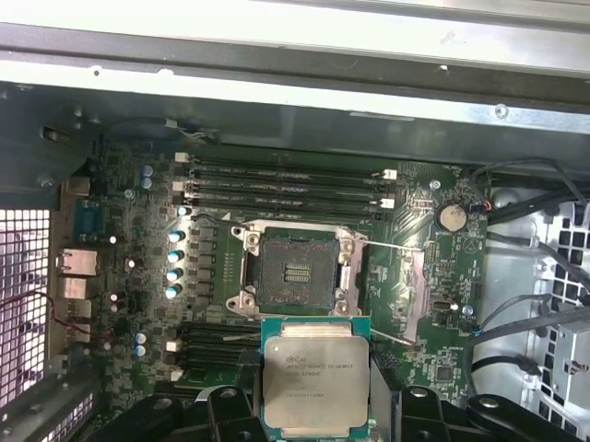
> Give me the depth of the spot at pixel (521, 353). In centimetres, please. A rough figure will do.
About 30 centimetres
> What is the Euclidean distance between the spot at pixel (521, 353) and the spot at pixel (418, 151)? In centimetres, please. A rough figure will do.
About 20 centimetres
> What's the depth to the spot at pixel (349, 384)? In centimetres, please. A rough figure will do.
About 14 centimetres
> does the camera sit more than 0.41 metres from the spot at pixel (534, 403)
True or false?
False
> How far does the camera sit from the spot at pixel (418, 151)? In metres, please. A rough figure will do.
About 0.25 metres
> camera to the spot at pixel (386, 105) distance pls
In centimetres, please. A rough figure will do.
About 13 centimetres
